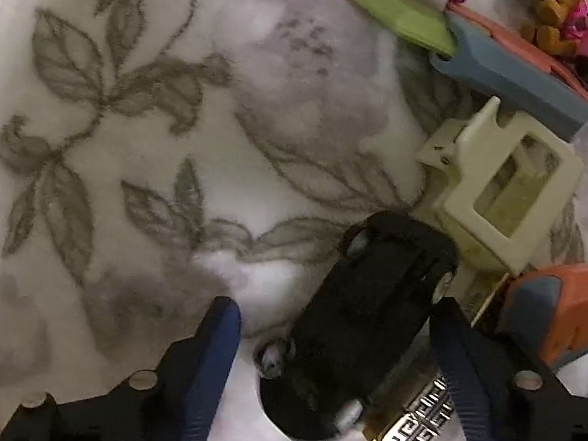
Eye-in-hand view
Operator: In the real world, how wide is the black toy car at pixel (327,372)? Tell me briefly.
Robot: 3.2 cm
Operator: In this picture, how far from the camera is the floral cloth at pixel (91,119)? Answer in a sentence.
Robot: That's 11.7 cm.
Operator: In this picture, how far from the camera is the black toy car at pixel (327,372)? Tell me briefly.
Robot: 10.3 cm or so.
